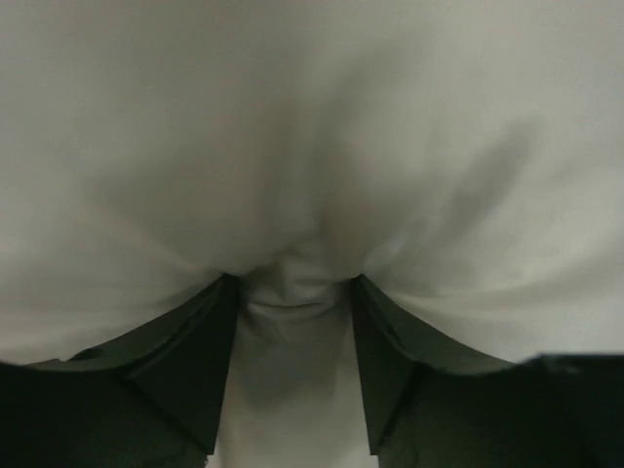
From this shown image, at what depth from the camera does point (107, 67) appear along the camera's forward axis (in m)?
0.121

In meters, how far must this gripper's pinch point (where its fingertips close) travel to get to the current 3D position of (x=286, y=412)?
0.057

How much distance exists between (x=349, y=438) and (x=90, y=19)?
18.2 cm

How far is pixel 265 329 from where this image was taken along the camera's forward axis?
0.486 ft

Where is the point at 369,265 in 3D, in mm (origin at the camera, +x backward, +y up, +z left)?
(-148, -10, -23)

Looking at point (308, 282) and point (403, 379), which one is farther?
point (308, 282)

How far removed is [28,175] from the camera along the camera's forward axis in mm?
128

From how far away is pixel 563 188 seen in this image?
5.92 inches

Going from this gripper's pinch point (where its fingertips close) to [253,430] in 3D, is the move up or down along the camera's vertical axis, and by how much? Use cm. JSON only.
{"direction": "down", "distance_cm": 6.3}

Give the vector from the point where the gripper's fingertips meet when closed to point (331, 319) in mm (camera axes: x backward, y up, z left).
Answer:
(-3, -15, -14)

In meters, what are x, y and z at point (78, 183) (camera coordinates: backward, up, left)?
(-0.132, 0.019, 0.081)

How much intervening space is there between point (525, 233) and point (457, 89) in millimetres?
64

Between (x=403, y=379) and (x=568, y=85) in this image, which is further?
(x=568, y=85)

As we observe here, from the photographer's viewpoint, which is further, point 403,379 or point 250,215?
point 250,215

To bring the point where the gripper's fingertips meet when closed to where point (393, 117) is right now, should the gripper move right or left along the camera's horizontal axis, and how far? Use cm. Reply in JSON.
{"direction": "right", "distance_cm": 3.5}

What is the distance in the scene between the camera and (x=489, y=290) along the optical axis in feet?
0.515

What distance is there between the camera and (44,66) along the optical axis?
11.8 centimetres

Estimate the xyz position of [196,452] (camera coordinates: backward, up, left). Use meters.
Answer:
(-0.093, -0.052, 0.028)

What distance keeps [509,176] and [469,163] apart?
0.018 m

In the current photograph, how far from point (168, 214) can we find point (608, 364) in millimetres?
133

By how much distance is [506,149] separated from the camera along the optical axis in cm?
14.0

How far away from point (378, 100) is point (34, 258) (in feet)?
0.435

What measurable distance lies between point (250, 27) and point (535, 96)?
0.103 metres

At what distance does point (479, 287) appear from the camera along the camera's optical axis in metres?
0.156

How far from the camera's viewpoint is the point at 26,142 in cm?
12.4
